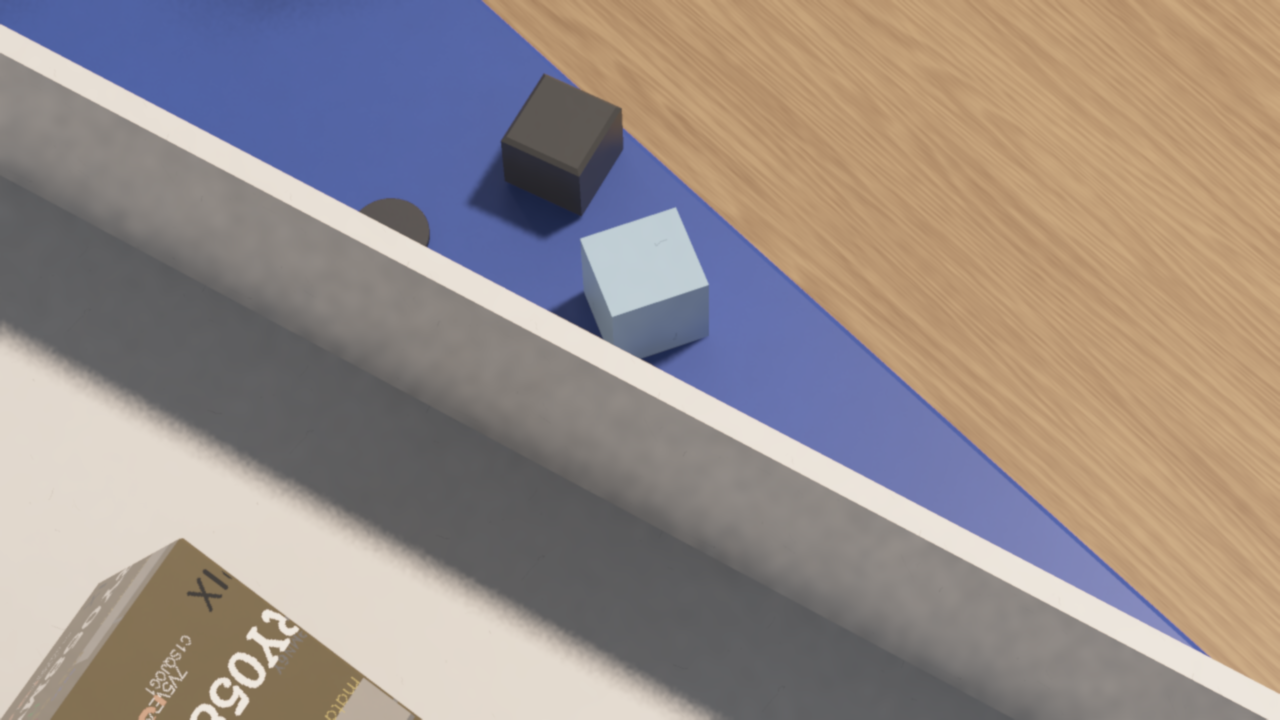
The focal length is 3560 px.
[INFO] depth of point (895, 195): 200 centimetres.
[INFO] distance from camera to point (1247, 484): 191 centimetres.
[INFO] 3D dist the block at (646, 285) to the cube at (562, 144): 5 centimetres.
[INFO] sensor-to-cube at (562, 144) distance: 90 centimetres.
[INFO] additional distance point (1080, 187) beyond point (55, 655): 119 centimetres.
[INFO] the block at (646, 285) distance from viewpoint: 87 centimetres.
[INFO] nearer item, point (975, 144) vs point (599, 629): Point (599, 629).
